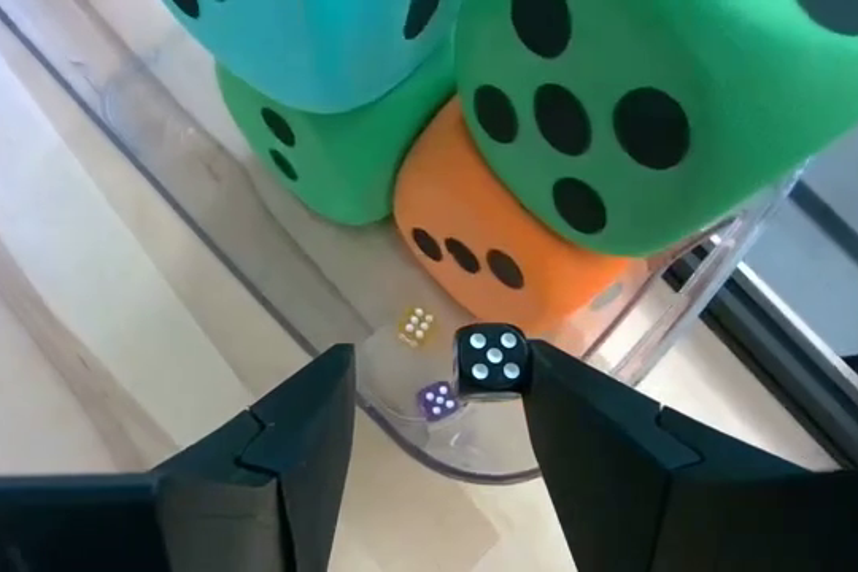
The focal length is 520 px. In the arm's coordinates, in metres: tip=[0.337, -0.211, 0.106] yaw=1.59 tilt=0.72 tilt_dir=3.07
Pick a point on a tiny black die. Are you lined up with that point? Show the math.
Tiny black die: pixel (494, 358)
Spot straight below the gripper: (447, 373)
Offset right in the image ≈ 0.008 m
Offset up in the image ≈ 0.002 m
Image right, in the arm's axes = (cos(yaw), sin(yaw)) = (cos(1.59), sin(1.59)) = (-0.019, 1.000)
Image up, in the arm's axes = (-sin(yaw), cos(yaw)) = (-1.000, -0.019)
Move = offset right × image right + offset up × image up = 0.008 × (-0.019, 1.000) + 0.002 × (-1.000, -0.019) = (-0.002, 0.008) m
New position = tip + move = (0.337, -0.211) + (-0.002, 0.008) = (0.335, -0.203) m
Distance to move = √((-0.002)² + 0.008²) = 0.008 m
Lined up (within 0.02 m)? 0.008 < 0.02, so yes
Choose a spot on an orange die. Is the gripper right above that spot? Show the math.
Orange die: pixel (490, 253)
Spot straight below the gripper: (447, 373)
Offset right in the image ≈ 0.024 m
Offset up in the image ≈ 0.051 m
Image right, in the arm's axes = (cos(yaw), sin(yaw)) = (cos(1.59), sin(1.59)) = (-0.019, 1.000)
Image up, in the arm's axes = (-sin(yaw), cos(yaw)) = (-1.000, -0.019)
Move = offset right × image right + offset up × image up = 0.024 × (-0.019, 1.000) + 0.051 × (-1.000, -0.019) = (-0.051, 0.023) m
New position = tip + move = (0.337, -0.211) + (-0.051, 0.023) = (0.286, -0.188) m
Distance to move = √((-0.051)² + 0.023²) = 0.056 m
Lined up (within 0.02 m)? 0.056 ≥ 0.02, so no
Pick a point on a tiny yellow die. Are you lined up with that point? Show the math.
Tiny yellow die: pixel (413, 328)
Spot straight below the gripper: (447, 373)
Offset right in the image ≈ 0.005 m, after correcting for the viewing angle (in raw pixels, the point is left of the landing spot)
Offset up in the image ≈ 0.041 m
Image right, in the arm's axes = (cos(yaw), sin(yaw)) = (cos(1.59), sin(1.59)) = (-0.019, 1.000)
Image up, in the arm's axes = (-sin(yaw), cos(yaw)) = (-1.000, -0.019)
Move = offset right × image right + offset up × image up = 0.005 × (-0.019, 1.000) + 0.041 × (-1.000, -0.019) = (-0.041, 0.004) m
New position = tip + move = (0.337, -0.211) + (-0.041, 0.004) = (0.296, -0.207) m
Distance to move = √((-0.041)² + 0.004²) = 0.041 m
Lined up (within 0.02 m)? 0.041 ≥ 0.02, so no
